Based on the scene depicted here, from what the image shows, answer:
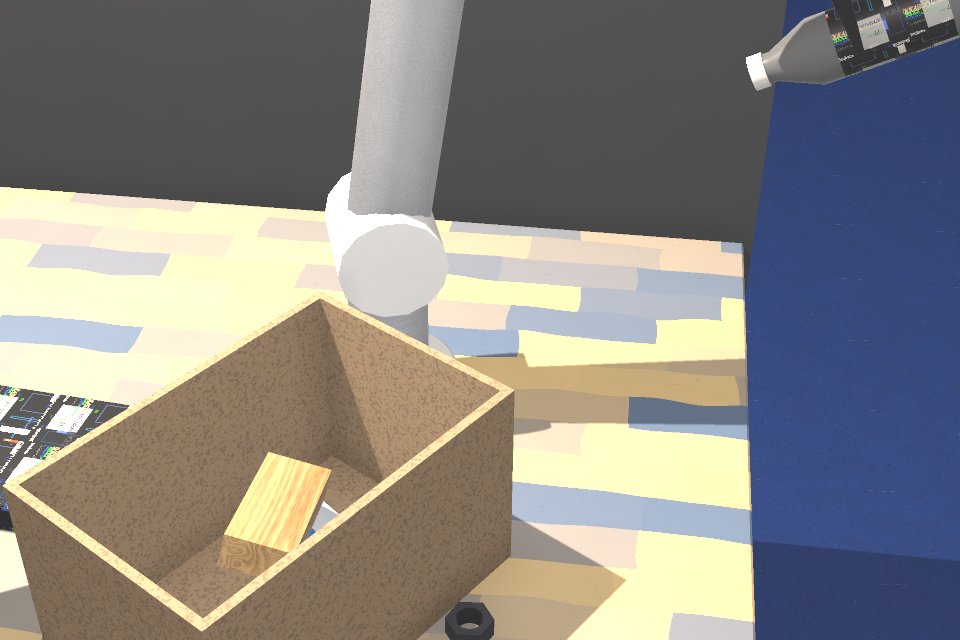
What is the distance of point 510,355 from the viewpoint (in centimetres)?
132.8

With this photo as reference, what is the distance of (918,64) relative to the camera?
12.799 feet

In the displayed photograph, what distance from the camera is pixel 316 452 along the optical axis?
3.886 ft

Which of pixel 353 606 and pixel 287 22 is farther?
pixel 287 22

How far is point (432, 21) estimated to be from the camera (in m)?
1.04

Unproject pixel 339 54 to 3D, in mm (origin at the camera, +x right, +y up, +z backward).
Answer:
(-145, 274, -1428)

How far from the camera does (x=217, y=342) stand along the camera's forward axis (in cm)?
134.3

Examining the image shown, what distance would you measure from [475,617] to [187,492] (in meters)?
0.24

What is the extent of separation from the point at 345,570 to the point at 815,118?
295.9 centimetres

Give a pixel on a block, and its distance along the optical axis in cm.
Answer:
[274, 514], 96.3 cm

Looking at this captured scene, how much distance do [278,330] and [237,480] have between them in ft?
0.43

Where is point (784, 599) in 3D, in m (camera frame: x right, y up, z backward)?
(0.497, -0.456, -2.259)

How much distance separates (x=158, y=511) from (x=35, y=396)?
0.814 ft

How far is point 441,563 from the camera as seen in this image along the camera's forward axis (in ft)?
3.37

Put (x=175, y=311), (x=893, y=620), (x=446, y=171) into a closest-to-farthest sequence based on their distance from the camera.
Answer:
(x=175, y=311)
(x=446, y=171)
(x=893, y=620)

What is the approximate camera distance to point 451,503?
1.00 m

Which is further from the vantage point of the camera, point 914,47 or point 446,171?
point 446,171

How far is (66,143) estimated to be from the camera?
5.042 feet
